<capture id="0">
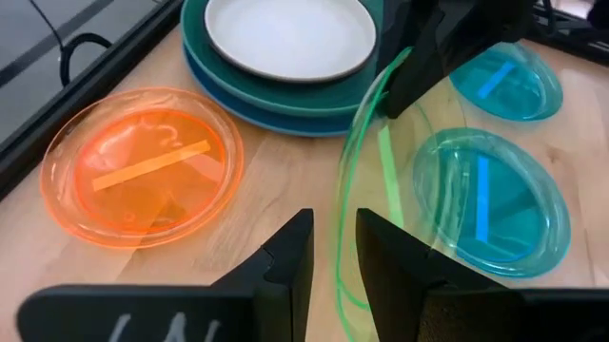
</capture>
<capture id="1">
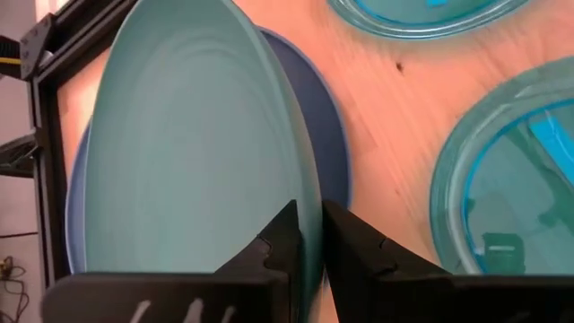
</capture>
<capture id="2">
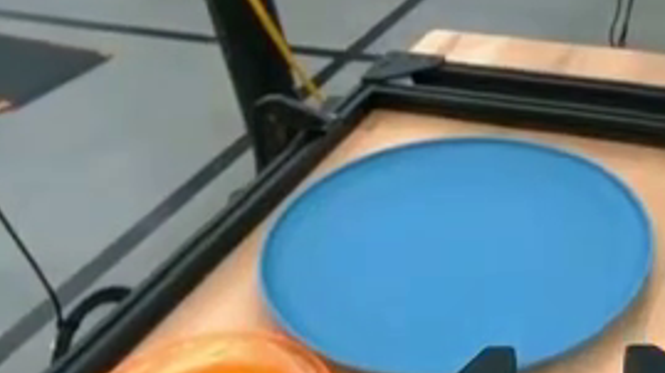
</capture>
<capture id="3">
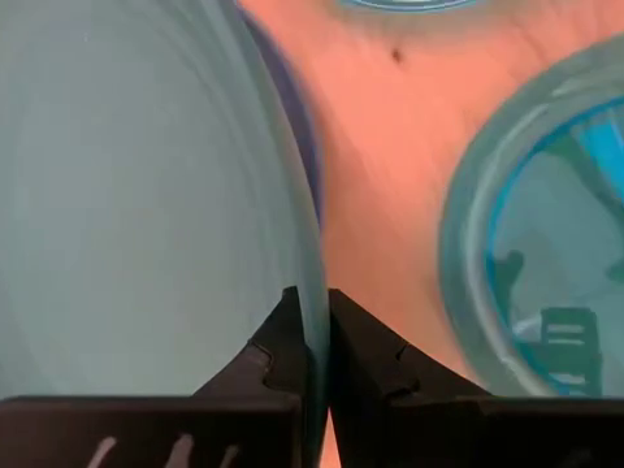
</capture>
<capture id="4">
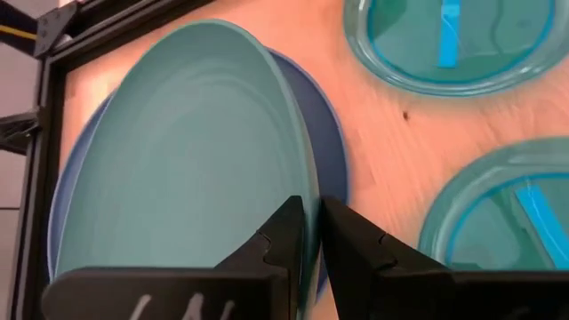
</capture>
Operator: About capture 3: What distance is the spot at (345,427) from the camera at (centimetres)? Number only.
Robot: 8.3
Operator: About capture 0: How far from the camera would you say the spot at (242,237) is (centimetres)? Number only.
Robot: 25.0
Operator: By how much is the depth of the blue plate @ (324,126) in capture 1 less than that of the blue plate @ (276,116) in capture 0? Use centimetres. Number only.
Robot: 9.9
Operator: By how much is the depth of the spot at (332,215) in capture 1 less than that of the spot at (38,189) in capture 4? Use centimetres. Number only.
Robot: 18.0
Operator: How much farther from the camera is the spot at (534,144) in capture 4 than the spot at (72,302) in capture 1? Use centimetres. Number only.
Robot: 13.1
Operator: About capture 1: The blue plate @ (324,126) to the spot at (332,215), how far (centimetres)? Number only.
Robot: 11.0
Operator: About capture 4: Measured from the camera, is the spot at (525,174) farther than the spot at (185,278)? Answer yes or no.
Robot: Yes.
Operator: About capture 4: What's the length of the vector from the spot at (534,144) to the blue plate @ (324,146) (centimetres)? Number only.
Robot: 12.4
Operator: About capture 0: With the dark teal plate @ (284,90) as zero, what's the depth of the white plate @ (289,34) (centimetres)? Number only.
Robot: 5.7
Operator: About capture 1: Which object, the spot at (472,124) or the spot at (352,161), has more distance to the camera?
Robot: spot at (352,161)
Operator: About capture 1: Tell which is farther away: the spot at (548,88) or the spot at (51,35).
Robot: spot at (51,35)
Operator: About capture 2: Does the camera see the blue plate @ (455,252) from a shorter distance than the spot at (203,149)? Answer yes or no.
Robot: Yes.
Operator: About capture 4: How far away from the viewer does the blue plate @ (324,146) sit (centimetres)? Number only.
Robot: 20.4
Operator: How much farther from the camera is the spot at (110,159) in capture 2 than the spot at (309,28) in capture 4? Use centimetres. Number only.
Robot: 231.5
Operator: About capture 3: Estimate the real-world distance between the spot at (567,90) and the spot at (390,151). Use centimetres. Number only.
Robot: 6.8
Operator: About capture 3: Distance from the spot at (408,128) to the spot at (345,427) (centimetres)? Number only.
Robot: 13.8
